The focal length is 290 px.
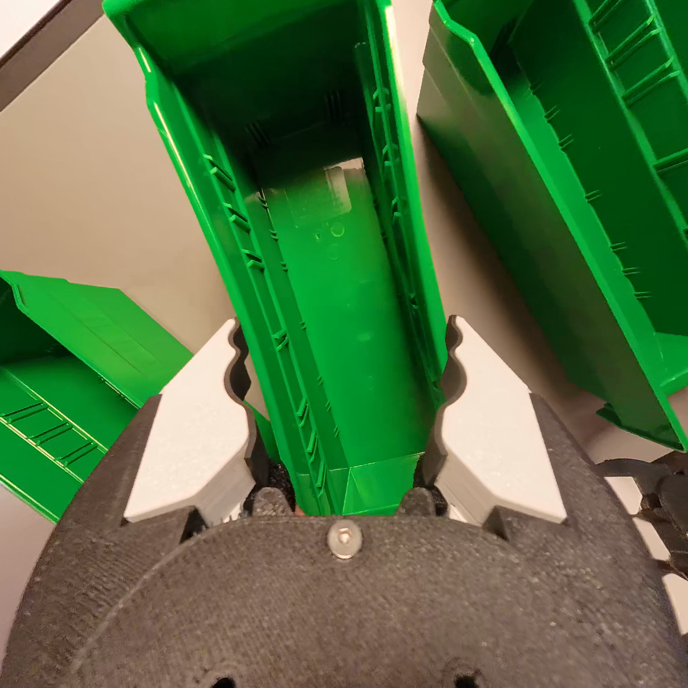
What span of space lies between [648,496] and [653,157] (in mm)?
235

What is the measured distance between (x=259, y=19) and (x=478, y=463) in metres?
0.177

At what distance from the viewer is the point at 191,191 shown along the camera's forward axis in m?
0.113

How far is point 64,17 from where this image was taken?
0.716ft

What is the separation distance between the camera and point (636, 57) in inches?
6.37

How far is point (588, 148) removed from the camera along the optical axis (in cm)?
20.8

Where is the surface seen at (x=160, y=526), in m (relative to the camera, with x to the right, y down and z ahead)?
(-0.036, 0.035, 0.056)

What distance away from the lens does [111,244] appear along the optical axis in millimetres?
249

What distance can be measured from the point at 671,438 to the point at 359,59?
273 mm

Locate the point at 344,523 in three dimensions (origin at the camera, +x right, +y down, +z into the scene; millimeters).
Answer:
(0, 33, 53)

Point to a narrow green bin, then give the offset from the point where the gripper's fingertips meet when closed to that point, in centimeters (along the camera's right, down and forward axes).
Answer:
(335, 297), offset (-0.6, -1.6, 4.9)

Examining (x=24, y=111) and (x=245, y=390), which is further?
(x=24, y=111)

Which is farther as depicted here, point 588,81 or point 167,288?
point 167,288

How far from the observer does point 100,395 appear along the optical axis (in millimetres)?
259

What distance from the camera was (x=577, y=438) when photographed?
0.891 ft

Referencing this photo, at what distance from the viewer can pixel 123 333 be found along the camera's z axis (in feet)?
0.689

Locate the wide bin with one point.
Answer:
(558, 186)

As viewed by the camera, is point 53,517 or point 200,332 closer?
point 53,517
